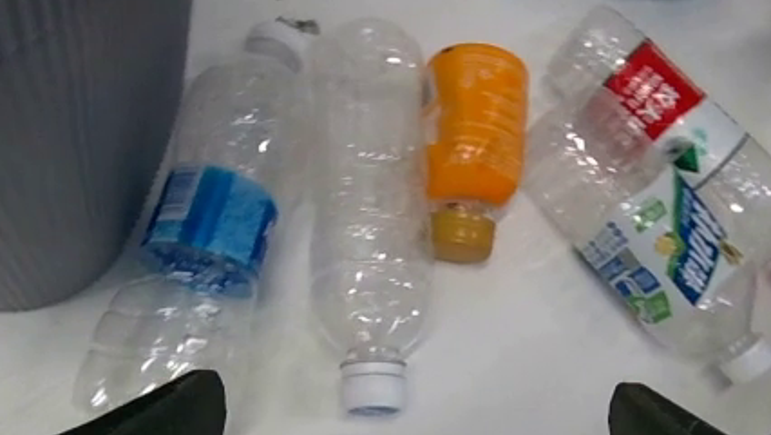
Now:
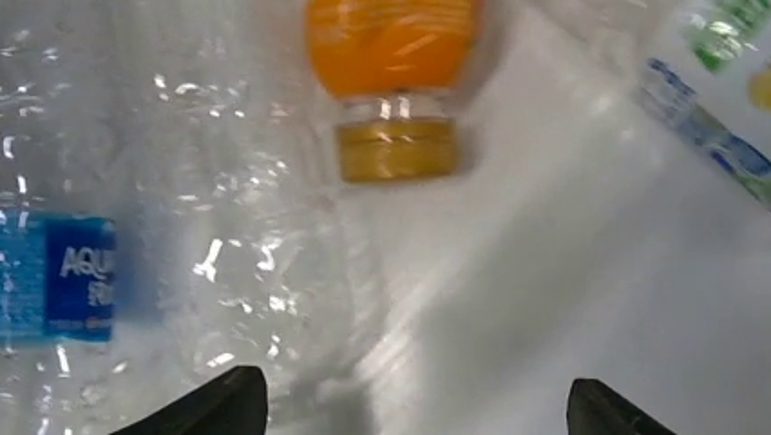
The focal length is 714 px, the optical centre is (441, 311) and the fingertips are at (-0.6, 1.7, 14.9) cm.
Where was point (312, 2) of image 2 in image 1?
[439, 146]
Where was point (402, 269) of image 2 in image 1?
[443, 307]
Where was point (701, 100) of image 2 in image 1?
[630, 245]
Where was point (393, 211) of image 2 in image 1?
[439, 273]
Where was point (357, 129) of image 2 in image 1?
[449, 213]
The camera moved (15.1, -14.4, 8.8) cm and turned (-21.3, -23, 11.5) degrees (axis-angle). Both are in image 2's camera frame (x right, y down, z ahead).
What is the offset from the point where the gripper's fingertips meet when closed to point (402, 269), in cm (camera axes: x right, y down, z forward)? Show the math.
Match in image 1: (443, 307)
Lens distortion: small
Without the rotation = (443, 307) rotated by (21.3, 23, -11.5) degrees = (729, -21)
Shift in x = 729 - 402 = 327 px
Pixels from centre = 729 - 441 = 288 px
Depth = (focal length * move right - pixels from centre * move ahead) / shift = (714 * 15.1 - 288 * 8.8) / 327 = (10781.4 - 2534.4) / 327 = 8247 / 327 = 25.2 cm
Right of the camera = (x - centre x) * depth / focal length = (402 - 441) * 25.2 / 714 = -1.4 cm
Down from the camera = (y - centre y) * depth / focal length = (269 - 311) * 25.2 / 714 = -1.5 cm
Offset = (right, down, depth) - fingertips = (-1.4, -1.5, 25.2) - (-0.6, 1.7, 14.9) = (-0.8, -3.2, 10.3) cm
Between the fingers? no
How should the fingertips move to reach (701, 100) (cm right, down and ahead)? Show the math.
Match in image 1: (630, 245)
Lens distortion: small
Without the rotation = (630, 245) rotated by (21.3, 23, -11.5) degrees = (997, -193)
Shift in x = 997 - 701 = 296 px
Pixels from centre = 997 - 441 = 556 px
Depth = (focal length * move right - pixels from centre * move ahead) / shift = (714 * 15.1 - 556 * 8.8) / 296 = (10781.4 - 4892.8) / 296 = 5888.6 / 296 = 19.9 cm
Right of the camera = (x - centre x) * depth / focal length = (701 - 441) * 19.9 / 714 = 7.2 cm
Down from the camera = (y - centre y) * depth / focal length = (100 - 311) * 19.9 / 714 = -5.9 cm
Offset = (right, down, depth) - fingertips = (7.2, -5.9, 19.9) - (-0.6, 1.7, 14.9) = (7.8, -7.6, 5.0) cm
Between the fingers? no
